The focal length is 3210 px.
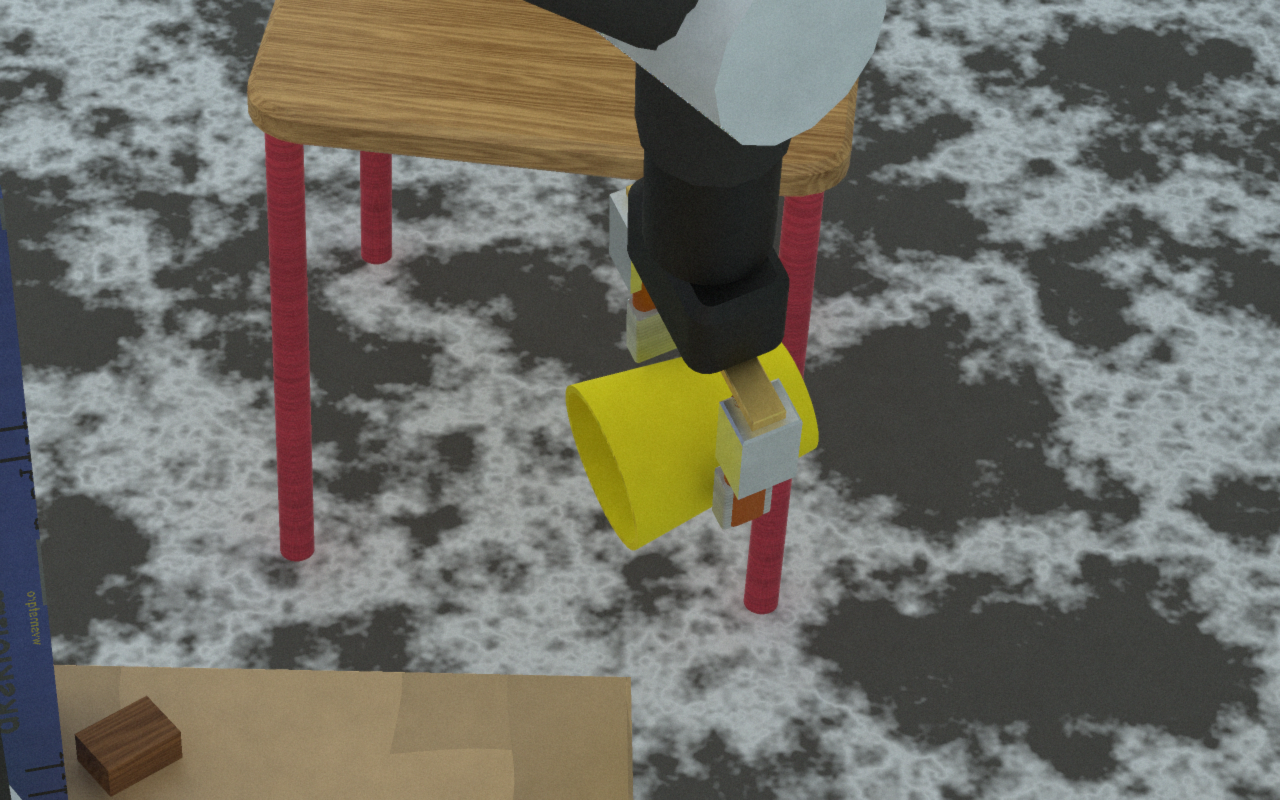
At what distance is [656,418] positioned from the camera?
1166mm

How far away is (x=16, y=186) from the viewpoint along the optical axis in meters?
2.943

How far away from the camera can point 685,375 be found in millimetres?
1179

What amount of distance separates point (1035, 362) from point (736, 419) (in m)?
1.767

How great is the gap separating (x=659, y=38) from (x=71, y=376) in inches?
74.85

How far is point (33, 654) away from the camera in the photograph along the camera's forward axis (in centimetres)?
113.4

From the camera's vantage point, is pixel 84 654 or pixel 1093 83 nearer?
pixel 84 654

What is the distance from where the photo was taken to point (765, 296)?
1.063 meters

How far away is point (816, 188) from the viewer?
7.515 feet

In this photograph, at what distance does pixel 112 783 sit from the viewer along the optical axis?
1194mm

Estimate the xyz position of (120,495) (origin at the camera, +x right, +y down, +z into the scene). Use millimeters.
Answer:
(-429, 79, 2652)

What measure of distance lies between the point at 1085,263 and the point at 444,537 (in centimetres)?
68.6

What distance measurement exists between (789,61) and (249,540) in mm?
1743

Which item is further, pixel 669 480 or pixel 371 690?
pixel 371 690

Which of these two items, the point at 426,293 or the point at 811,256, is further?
the point at 426,293

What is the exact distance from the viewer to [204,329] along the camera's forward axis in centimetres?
281.0

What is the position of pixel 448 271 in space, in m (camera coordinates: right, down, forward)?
(-0.172, -0.116, 2.884)

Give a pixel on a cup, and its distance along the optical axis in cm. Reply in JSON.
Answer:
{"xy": [663, 440], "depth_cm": 116.4}
